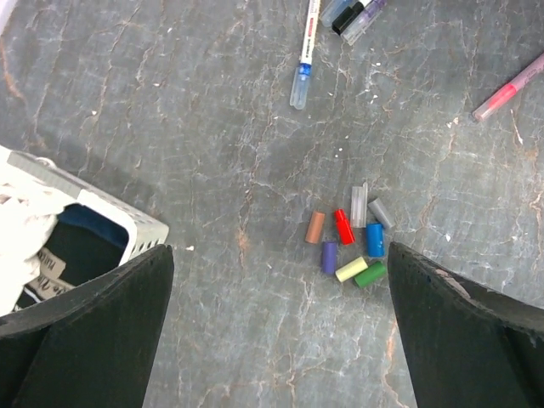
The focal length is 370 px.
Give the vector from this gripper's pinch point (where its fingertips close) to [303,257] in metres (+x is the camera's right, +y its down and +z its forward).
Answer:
(0.028, 0.035, 0.218)

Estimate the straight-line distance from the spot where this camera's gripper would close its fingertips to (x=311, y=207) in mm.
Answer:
220

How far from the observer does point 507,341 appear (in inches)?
2.65

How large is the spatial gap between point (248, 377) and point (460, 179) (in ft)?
0.944

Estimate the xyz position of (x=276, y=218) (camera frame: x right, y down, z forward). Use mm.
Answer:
(5, 14, 372)

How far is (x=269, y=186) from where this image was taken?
37.3 cm

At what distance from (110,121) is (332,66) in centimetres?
24.6

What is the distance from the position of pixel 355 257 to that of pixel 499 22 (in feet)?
0.844

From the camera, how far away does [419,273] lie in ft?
0.364

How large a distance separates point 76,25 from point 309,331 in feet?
1.367

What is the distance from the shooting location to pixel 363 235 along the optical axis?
35.6 cm

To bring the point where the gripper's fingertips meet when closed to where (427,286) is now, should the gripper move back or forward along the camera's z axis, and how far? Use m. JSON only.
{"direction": "back", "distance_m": 0.044}

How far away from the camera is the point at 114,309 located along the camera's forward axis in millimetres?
98

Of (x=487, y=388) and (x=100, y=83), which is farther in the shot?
(x=100, y=83)

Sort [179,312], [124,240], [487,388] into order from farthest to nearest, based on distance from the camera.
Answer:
[179,312]
[124,240]
[487,388]

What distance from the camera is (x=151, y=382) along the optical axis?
0.399 metres

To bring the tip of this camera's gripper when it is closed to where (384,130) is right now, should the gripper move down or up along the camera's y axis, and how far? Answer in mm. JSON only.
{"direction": "up", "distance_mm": 90}

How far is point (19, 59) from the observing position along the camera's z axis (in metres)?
0.427

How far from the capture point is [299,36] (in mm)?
367

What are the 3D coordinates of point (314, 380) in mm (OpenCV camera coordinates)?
(42, 177, 365)

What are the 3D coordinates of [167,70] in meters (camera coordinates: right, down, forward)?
(-0.110, -0.142, 0.393)

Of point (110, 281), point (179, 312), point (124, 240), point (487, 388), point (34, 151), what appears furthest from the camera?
point (34, 151)

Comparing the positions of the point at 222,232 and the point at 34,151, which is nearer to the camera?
the point at 222,232

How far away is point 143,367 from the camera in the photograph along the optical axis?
11.8cm

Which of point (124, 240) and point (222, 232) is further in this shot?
point (222, 232)

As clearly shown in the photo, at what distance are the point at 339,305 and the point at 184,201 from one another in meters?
0.192

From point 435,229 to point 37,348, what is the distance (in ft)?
1.111
